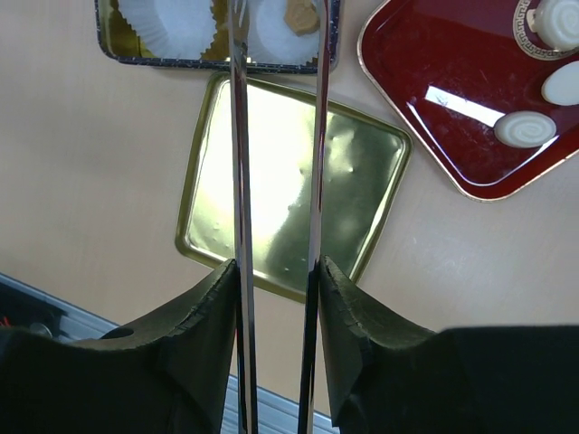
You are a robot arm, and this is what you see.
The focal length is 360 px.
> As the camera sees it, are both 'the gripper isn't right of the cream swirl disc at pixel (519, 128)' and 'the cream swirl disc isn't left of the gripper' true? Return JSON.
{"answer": "yes"}
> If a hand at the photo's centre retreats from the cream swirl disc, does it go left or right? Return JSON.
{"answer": "left"}
